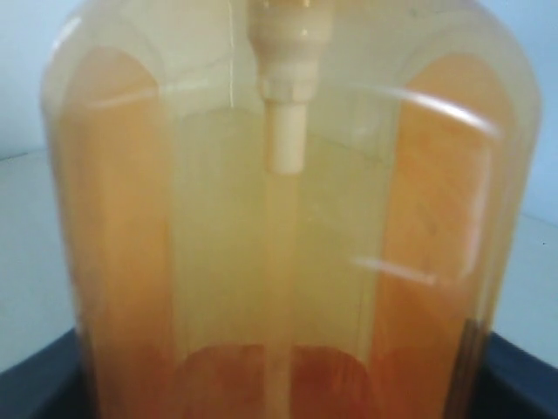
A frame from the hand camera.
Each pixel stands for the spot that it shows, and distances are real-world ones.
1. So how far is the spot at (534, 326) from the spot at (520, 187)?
around 15.7 centimeters
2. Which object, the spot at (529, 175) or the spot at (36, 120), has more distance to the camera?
the spot at (36, 120)
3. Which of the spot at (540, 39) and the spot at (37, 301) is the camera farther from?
the spot at (540, 39)
